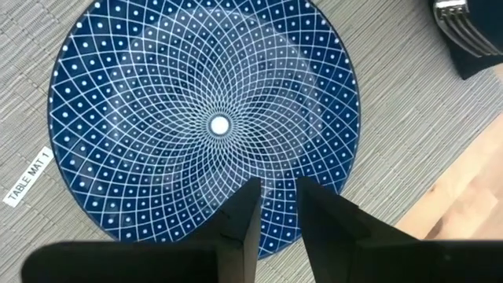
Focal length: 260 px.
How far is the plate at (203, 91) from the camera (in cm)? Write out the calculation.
True size ≈ 21.6 cm
Edge pixels: (49, 128), (358, 128)
Apparent size = 358 - 49 = 309 px
Distance from the camera = focal length · true size / apparent size = 260 · 21.6 / 309 = 18.2 cm
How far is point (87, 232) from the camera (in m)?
0.190
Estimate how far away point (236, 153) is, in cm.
19.8
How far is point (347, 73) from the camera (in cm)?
19.4
